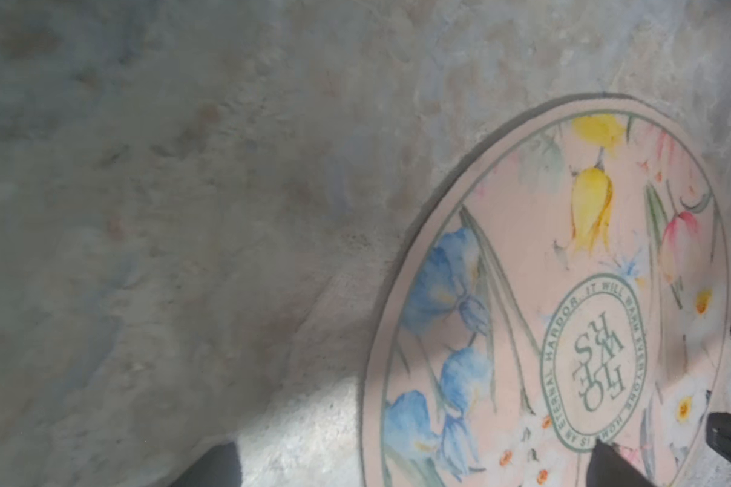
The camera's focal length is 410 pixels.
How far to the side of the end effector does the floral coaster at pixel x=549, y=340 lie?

4.4cm right or so.

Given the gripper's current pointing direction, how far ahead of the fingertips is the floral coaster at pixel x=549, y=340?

Something like 4.2cm.

